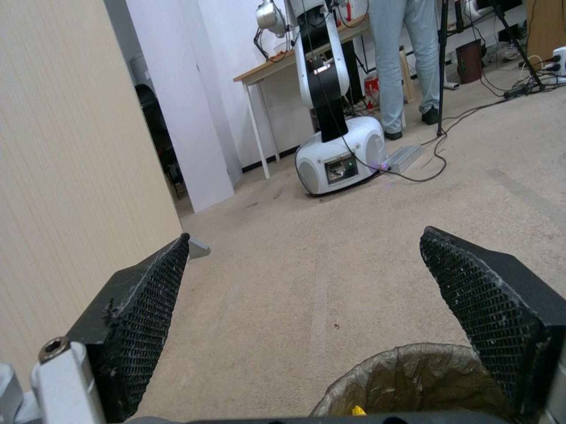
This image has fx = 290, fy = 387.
between the surface at <157, 43> and the surface at <386, 268> which is further from camera Answer: The surface at <157, 43> lies farther out.
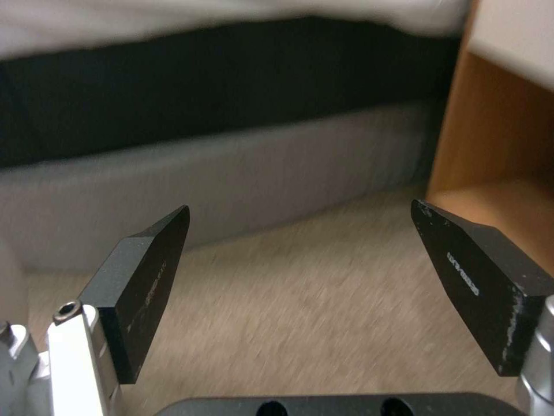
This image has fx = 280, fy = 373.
between the surface at <128, 74> and the surface at <161, 174> which is further from camera Answer: The surface at <161, 174> lies farther out.
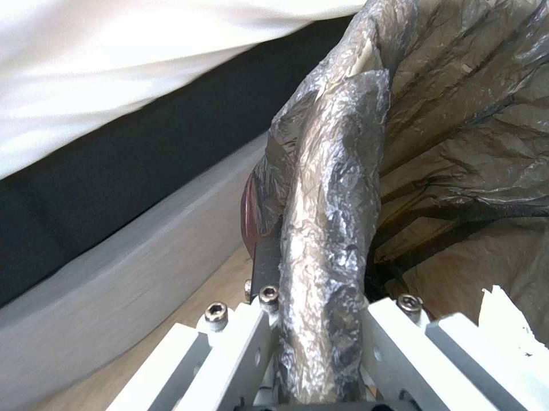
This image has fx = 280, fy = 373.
between the surface at <421, 365> and the surface at <295, 318> which is further from camera Answer: The surface at <295, 318> lies farther out.
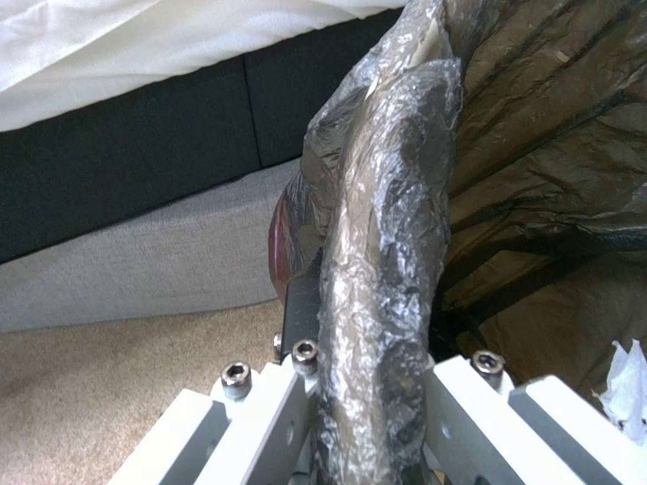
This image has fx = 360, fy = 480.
between the surface at <575, 410> and the surface at <181, 221> which is further from camera Answer: The surface at <181, 221> lies farther out.
